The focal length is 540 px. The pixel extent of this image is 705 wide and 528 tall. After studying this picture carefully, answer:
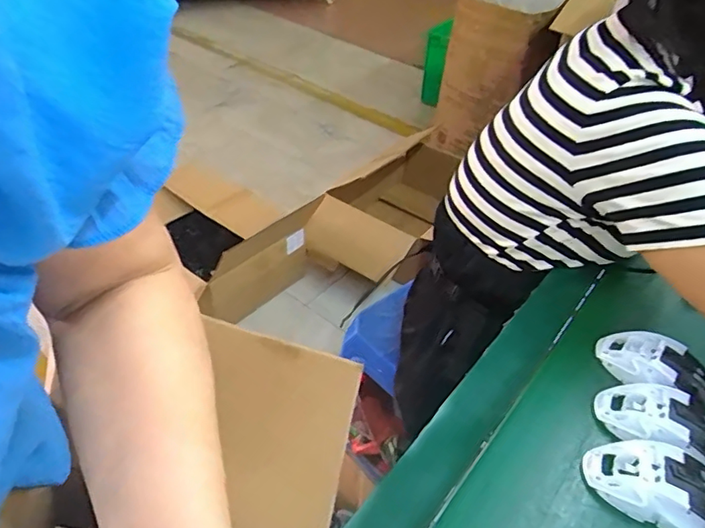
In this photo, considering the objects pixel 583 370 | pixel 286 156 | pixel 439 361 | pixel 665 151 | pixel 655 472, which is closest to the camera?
pixel 655 472

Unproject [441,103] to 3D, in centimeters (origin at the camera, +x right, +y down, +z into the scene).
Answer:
(33.8, -60.7, 201.2)

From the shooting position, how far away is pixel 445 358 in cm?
74.4

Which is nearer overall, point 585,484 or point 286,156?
point 585,484

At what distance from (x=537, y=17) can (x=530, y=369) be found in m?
1.326

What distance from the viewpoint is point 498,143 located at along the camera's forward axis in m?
0.660

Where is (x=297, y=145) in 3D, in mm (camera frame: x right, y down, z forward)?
(-223, -488, 2204)

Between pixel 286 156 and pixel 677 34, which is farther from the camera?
pixel 286 156

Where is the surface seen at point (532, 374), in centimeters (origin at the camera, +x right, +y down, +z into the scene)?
(19.0, 11.7, 55.6)

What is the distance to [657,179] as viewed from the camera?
0.506 m

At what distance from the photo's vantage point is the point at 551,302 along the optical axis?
2.103 ft

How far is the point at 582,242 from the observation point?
24.77 inches

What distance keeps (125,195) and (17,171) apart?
0.075 metres

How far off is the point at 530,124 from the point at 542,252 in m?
0.158

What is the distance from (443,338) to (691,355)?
1.030 feet

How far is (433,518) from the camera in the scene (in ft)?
1.455

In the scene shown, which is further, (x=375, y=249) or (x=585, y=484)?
(x=375, y=249)

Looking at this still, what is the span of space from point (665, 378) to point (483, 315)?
9.64 inches

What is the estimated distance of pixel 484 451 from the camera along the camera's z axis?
0.489m

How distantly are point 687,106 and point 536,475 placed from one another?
15.13 inches

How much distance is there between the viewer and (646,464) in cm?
44.9

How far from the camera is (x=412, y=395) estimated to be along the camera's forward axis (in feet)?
2.639

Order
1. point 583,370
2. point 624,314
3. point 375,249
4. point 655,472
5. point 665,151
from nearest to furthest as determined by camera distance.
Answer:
point 655,472
point 665,151
point 583,370
point 624,314
point 375,249
